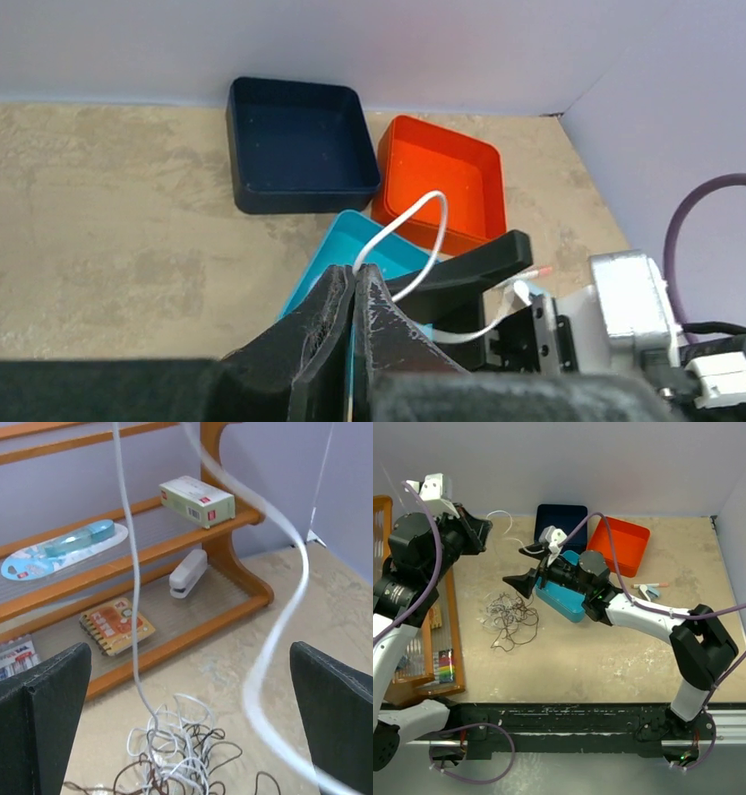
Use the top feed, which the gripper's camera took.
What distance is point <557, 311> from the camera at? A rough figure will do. around 25 cm
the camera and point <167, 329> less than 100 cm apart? yes
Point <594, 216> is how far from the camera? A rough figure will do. around 86 cm
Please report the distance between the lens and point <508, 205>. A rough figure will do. around 80 cm
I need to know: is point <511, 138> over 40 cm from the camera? yes
